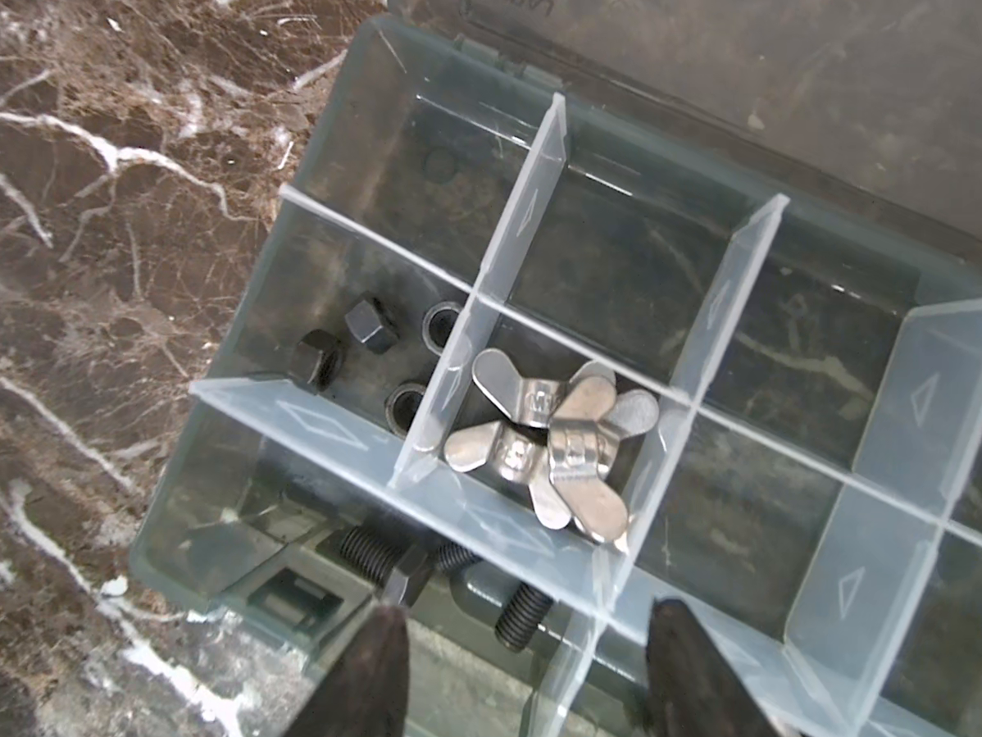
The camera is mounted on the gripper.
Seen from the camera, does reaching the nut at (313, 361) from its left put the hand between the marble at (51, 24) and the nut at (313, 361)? Yes.
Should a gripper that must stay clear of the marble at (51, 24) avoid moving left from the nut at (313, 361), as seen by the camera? Yes.
